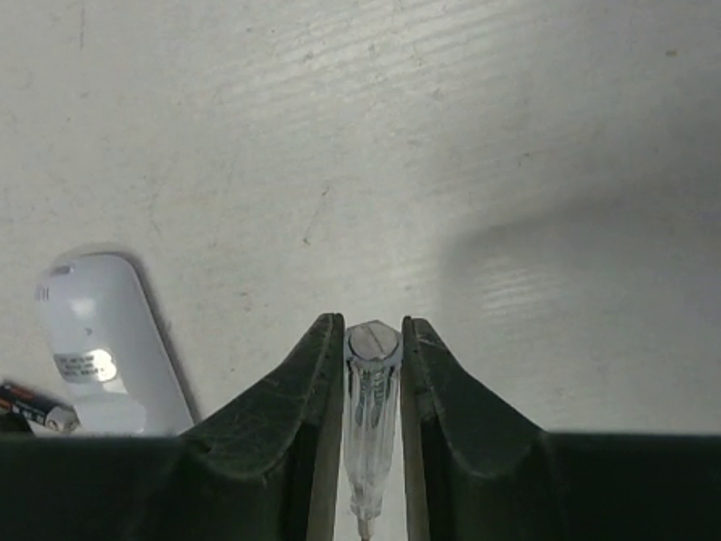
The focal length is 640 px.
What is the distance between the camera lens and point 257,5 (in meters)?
0.18

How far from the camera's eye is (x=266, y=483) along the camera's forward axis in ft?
0.16

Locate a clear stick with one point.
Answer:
[368, 414]

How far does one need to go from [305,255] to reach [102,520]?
18.0cm

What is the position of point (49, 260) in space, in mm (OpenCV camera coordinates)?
(-121, -4, 250)

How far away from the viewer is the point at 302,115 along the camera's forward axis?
0.19 meters

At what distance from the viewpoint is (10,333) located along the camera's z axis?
0.896 feet

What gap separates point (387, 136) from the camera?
186mm

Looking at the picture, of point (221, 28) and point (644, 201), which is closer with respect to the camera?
point (644, 201)

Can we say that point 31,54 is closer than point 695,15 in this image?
No

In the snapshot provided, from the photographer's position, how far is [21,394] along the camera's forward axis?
11.08 inches

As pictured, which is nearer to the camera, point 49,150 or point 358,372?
point 358,372

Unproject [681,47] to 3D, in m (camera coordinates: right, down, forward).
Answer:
(0.080, -0.055, 0.153)

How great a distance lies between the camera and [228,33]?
0.19m

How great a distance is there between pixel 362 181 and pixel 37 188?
128 millimetres

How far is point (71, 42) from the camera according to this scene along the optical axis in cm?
21.0

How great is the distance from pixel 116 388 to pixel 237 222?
0.08 meters
